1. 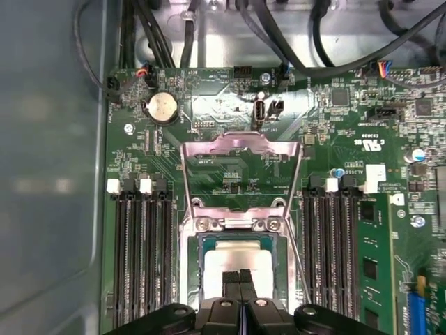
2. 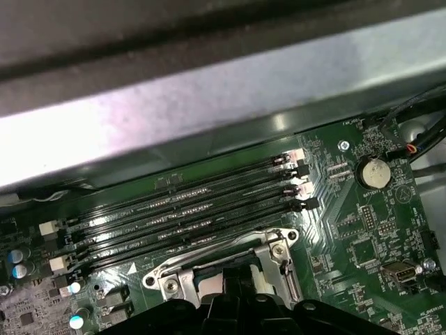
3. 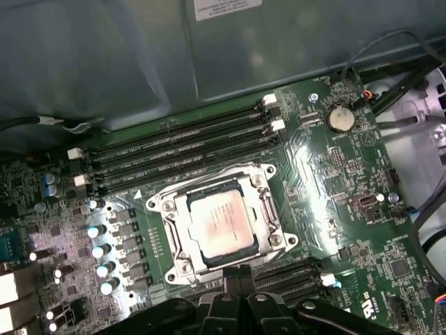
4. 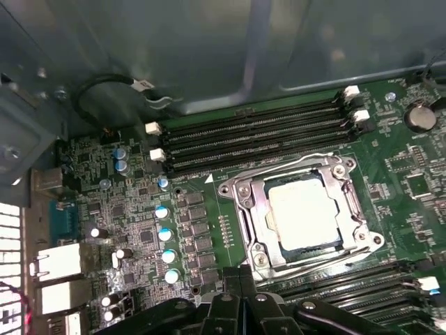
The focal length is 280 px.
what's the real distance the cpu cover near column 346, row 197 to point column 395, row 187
Around 4.1 centimetres.

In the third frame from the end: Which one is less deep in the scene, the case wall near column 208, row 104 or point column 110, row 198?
The case wall near column 208, row 104.

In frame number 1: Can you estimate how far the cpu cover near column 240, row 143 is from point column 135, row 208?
Around 8.2 centimetres.

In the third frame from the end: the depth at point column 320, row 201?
Around 18.3 centimetres.

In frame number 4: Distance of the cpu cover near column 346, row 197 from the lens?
Around 19.0 centimetres.

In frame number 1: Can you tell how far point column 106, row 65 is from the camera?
Around 19.3 centimetres.

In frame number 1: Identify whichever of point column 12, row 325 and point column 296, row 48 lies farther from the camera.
Point column 296, row 48.

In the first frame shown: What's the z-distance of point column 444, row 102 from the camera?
Around 19.1 centimetres.

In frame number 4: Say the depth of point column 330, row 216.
Around 18.4 centimetres.

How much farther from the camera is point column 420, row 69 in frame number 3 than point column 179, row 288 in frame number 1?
5.4 centimetres.

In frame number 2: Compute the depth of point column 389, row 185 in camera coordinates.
Around 18.9 centimetres.

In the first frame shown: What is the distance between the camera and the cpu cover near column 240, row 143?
Around 18.7 centimetres.

